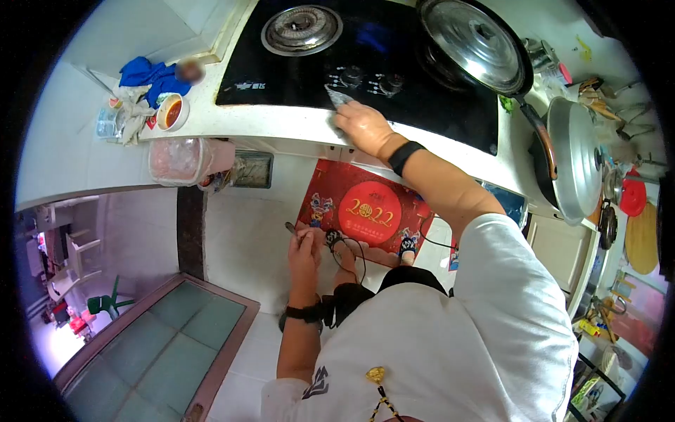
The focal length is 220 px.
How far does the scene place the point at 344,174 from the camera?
3.947 feet

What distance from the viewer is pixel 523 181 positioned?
49.3cm

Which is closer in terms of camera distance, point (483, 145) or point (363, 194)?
point (483, 145)

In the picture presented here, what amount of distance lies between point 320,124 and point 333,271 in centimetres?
94.8

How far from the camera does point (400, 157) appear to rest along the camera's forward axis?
354mm

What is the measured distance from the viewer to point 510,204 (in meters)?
0.63

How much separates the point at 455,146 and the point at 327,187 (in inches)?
33.57

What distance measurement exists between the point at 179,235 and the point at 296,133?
1.38m

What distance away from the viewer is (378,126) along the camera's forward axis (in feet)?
1.26

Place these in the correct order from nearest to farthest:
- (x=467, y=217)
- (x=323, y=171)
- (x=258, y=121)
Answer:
(x=467, y=217) → (x=258, y=121) → (x=323, y=171)

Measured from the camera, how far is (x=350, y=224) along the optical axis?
4.132ft

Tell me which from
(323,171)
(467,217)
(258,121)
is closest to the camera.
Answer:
(467,217)

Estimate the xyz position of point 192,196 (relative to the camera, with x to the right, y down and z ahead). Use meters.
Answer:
(-1.026, -0.200, 1.189)

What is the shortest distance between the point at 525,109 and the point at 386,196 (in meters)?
0.97

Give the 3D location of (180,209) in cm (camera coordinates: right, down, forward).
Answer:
(-115.7, -12.0, 120.0)

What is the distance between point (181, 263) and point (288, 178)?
3.509 ft

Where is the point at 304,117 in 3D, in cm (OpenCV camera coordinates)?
(-9.0, -24.3, 43.5)

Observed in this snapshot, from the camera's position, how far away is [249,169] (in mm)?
1149

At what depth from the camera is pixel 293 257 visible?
18.94 inches

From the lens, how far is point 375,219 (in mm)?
1279

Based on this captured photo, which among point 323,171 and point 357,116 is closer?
point 357,116

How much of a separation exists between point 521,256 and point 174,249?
1.78 m

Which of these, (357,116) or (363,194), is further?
(363,194)
